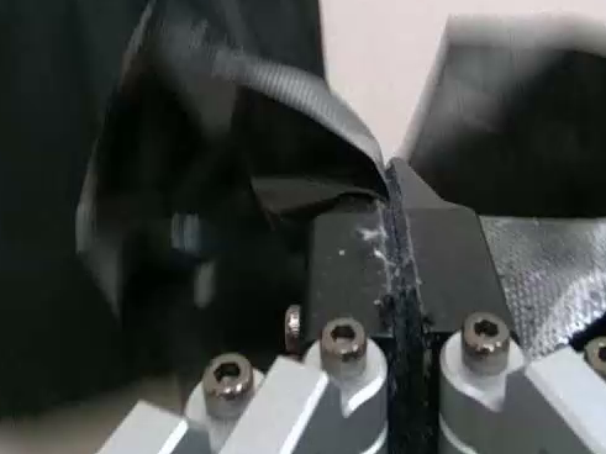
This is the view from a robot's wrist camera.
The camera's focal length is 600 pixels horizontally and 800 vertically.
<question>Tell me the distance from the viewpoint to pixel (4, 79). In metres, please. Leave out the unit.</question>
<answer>0.35</answer>
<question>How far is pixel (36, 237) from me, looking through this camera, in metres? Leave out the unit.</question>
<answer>0.37</answer>
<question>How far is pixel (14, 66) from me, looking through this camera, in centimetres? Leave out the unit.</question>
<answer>35</answer>
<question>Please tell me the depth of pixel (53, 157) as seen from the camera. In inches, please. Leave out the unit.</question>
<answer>14</answer>
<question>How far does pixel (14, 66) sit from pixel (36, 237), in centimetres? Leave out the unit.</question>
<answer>8</answer>
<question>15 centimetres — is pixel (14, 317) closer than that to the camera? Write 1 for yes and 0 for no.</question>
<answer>0</answer>
